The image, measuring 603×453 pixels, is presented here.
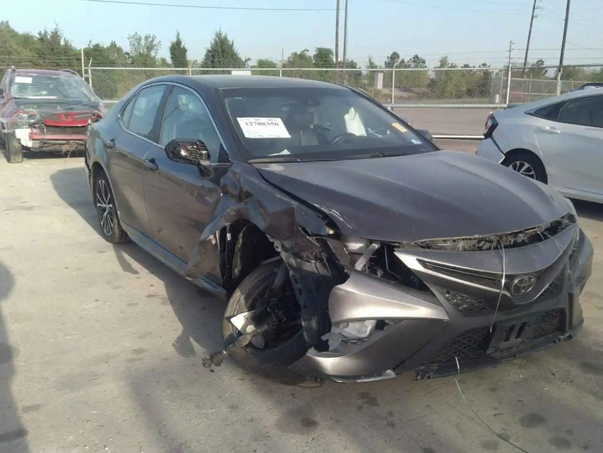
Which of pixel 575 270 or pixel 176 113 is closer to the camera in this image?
pixel 575 270

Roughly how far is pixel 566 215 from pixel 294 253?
5.54ft

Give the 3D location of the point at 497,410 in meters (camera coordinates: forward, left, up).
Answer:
(3.07, -1.02, -0.96)

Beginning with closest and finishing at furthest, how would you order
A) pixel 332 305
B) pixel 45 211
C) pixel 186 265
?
pixel 332 305 → pixel 186 265 → pixel 45 211

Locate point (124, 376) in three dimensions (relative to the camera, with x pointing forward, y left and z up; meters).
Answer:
(3.51, 1.03, -0.87)

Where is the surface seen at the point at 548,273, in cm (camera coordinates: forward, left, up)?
(297, -124, -23)

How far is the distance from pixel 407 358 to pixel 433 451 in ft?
1.48

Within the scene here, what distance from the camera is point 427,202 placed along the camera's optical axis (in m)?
3.07

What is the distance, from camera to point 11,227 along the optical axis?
6.74m

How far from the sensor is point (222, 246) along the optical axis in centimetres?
360

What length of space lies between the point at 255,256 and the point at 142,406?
3.36 feet

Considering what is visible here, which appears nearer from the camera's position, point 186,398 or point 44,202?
point 186,398

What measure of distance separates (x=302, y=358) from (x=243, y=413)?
0.50 metres

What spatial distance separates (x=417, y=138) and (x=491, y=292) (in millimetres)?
2025

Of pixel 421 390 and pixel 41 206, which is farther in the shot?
pixel 41 206

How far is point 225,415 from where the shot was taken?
3.08m

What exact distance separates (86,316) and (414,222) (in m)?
2.66

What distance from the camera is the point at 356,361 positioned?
109 inches

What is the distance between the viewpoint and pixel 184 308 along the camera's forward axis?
4.47 metres

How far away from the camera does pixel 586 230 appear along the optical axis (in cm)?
647

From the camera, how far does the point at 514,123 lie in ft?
24.9

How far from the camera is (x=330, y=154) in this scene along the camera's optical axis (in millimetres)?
3931

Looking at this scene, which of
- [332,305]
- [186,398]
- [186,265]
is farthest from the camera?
[186,265]
